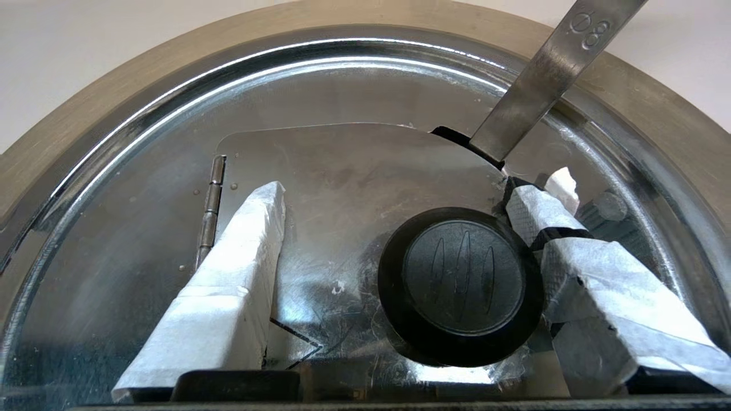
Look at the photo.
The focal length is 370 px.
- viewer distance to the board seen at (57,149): No board in view
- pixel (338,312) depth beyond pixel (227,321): 3.6 cm
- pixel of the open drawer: Not found
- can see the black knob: Yes
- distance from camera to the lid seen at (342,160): 12.9 cm
